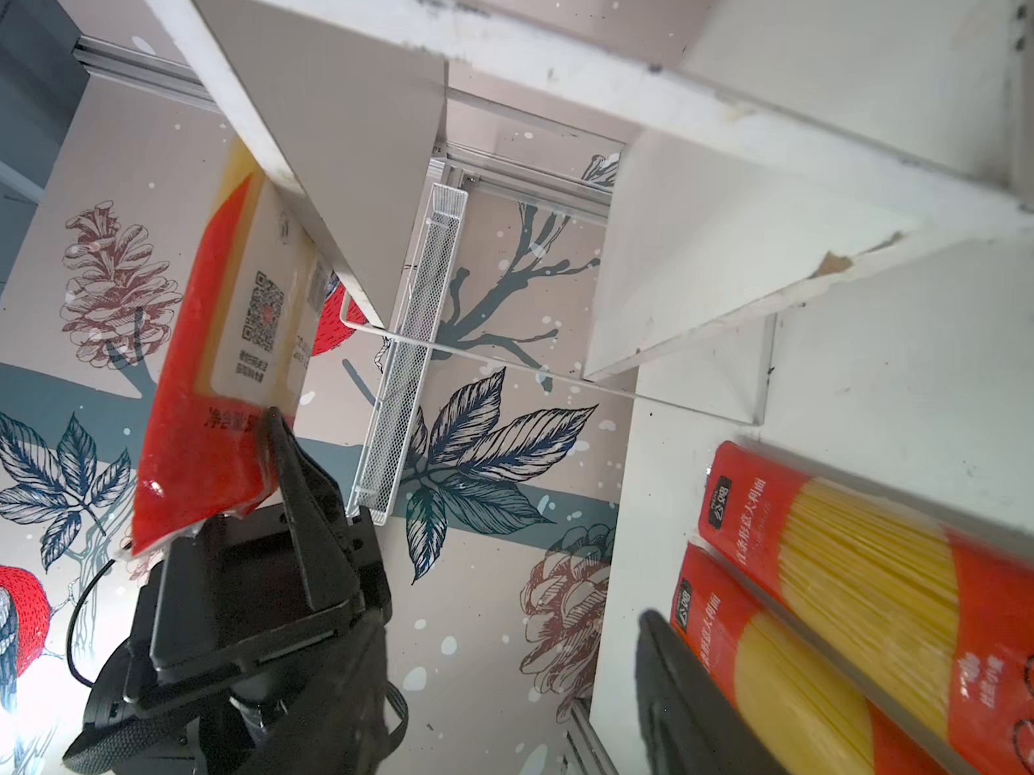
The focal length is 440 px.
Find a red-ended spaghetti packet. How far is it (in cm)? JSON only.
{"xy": [1008, 659], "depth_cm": 16.9}
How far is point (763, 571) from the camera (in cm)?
30.8
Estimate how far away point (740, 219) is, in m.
0.177
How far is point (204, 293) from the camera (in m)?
0.145
